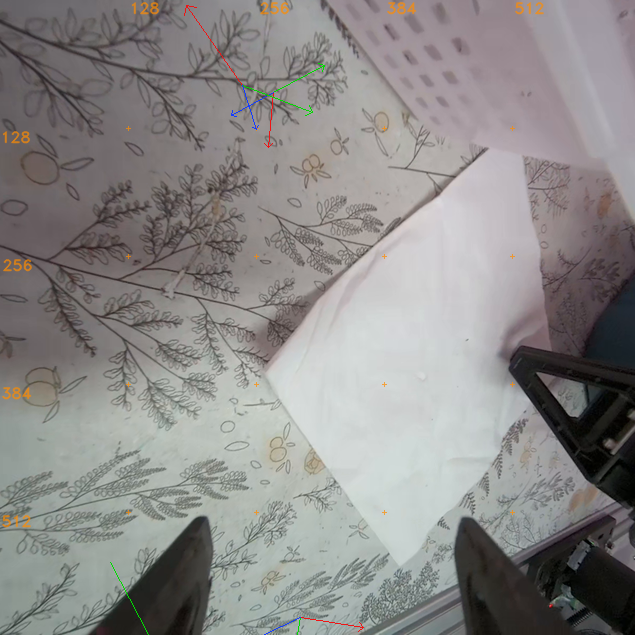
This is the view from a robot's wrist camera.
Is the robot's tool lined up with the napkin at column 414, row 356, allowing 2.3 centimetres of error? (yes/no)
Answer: no
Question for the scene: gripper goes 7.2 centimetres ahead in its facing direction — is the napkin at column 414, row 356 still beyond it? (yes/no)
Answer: yes
